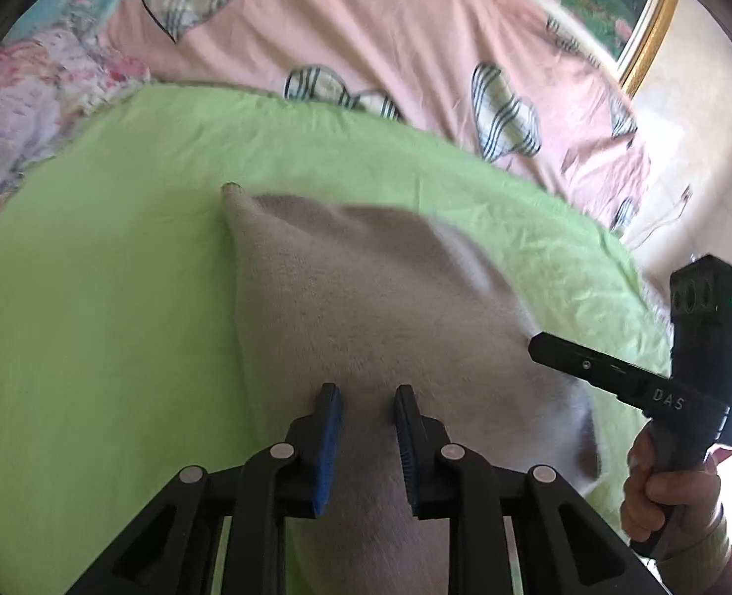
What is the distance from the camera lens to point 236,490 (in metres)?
0.063

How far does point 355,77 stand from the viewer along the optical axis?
15.38 inches

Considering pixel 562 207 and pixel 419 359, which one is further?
pixel 562 207

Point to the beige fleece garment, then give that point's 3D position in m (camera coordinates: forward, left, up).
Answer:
(372, 299), at (0.186, -0.004, -0.001)

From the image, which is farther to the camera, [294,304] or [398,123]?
[398,123]

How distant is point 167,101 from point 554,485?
0.521m

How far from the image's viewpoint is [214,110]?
0.320 metres

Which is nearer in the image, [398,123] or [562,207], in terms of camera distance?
[398,123]

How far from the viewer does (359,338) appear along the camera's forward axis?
0.163 m

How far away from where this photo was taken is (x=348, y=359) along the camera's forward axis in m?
0.152

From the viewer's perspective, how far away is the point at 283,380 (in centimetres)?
14.2

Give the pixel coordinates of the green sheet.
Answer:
(100, 279)

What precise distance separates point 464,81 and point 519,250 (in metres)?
0.300

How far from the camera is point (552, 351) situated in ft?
0.539

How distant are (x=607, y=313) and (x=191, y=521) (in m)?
0.587

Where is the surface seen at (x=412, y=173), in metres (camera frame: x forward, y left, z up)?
(0.405, -0.065, 0.174)

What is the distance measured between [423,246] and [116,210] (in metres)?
0.274

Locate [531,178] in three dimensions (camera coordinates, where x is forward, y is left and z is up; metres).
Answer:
(0.562, -0.355, 0.263)

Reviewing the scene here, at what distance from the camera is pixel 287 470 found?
6.9cm
